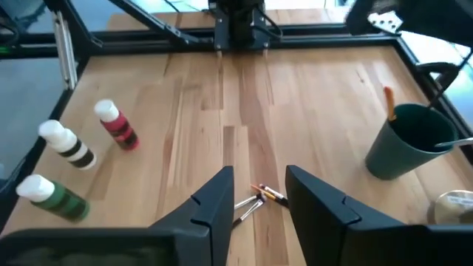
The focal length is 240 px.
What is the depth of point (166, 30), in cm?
51.7
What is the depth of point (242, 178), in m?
0.382
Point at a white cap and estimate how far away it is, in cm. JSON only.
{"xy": [35, 188], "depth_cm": 27.0}
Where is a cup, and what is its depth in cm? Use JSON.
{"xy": [403, 148], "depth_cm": 29.7}
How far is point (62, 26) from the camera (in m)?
0.480
